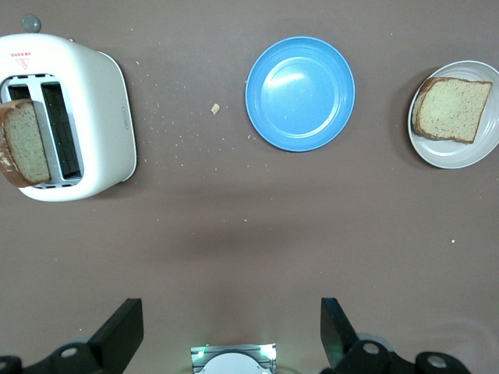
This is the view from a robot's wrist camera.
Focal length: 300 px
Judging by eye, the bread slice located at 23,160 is 36.8 centimetres from the camera.
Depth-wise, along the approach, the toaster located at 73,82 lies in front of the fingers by 24.4 centimetres.
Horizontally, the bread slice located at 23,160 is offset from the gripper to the left.
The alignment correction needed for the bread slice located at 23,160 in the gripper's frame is 27.1 centimetres left and 8.1 centimetres up.
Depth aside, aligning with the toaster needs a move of 22.3 centimetres left and 18.3 centimetres up.
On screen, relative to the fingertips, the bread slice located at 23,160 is higher.
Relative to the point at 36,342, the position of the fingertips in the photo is higher.
